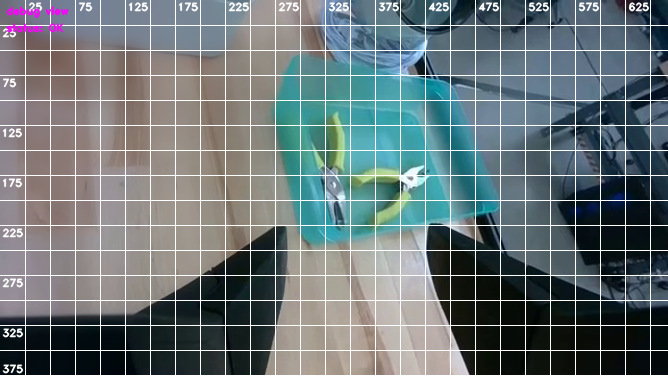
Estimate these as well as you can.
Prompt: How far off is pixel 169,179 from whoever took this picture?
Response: Its depth is about 29.3 centimetres.

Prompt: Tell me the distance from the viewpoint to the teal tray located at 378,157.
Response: Maybe 43.5 centimetres.

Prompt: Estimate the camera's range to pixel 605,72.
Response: Approximately 380.2 centimetres.

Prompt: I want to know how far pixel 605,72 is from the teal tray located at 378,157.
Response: About 469.8 centimetres.

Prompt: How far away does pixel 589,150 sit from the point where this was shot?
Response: Pixel 589,150 sits about 272.3 centimetres away.

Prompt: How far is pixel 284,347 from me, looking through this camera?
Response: Roughly 29.0 centimetres.

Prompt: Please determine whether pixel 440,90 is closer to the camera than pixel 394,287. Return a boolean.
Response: False

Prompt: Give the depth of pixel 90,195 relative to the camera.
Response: Roughly 25.8 centimetres from the viewpoint.

